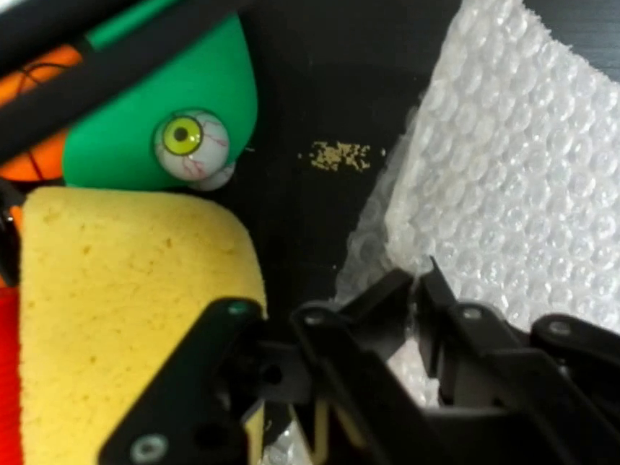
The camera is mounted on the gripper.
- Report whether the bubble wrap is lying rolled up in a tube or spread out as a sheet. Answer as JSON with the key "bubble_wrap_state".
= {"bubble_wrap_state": "spread out as a sheet"}
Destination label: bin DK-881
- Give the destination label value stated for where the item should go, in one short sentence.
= The item should go to bin DK-881.
- Give me the range from the camera to the sheet located at (578, 188). (Unit: meters)
= 0.19
- Which one is less deep in the scene, the spot at pixel (289, 248) or the yellow sponge located at (130, 281)?
= yellow sponge located at (130, 281)
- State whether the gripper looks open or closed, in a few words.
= Closed on the bubble wrap
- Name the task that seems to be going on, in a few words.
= Picking up or moving bubble wrap
- Give me the direct distance from the spot at pixel (115, 406) to the yellow sponge located at (130, 281). (Unit: meters)
= 0.04
